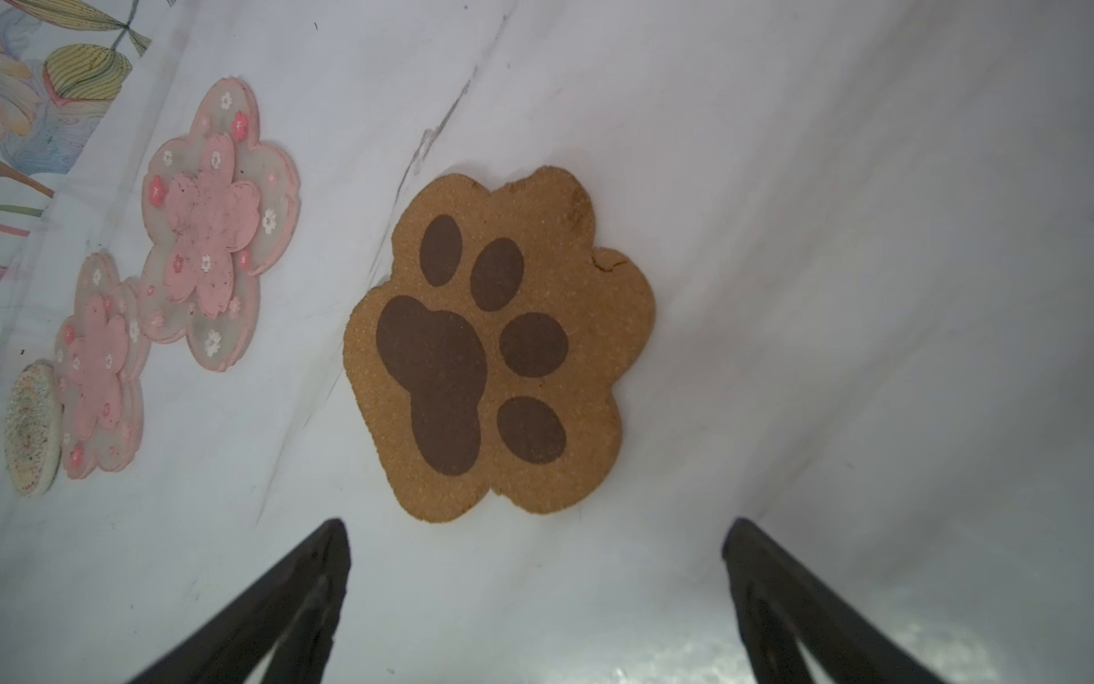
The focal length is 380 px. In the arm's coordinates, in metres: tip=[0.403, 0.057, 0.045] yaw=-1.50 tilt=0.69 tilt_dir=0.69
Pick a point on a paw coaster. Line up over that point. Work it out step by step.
Paw coaster: at (496, 340)
Spot straight below the gripper: (569, 500)
Gap right in the image ≈ -0.027 m
Gap up in the image ≈ 0.048 m
Image right, in the arm's axes = (cos(yaw), sin(yaw)) = (cos(-1.50), sin(-1.50)) = (0.071, -0.997)
Image up, in the arm's axes = (-sin(yaw), cos(yaw)) = (0.997, 0.071)
Move = gap right × image right + gap up × image up = -0.027 × (0.071, -0.997) + 0.048 × (0.997, 0.071) = (0.046, 0.030) m
Target = tip + move = (0.403, 0.057) + (0.046, 0.030) = (0.449, 0.087) m
Length of the move = √(0.046² + 0.030²) = 0.055 m
Lined up to begin with (within 0.02 m)? 0.055 ≥ 0.02, so no
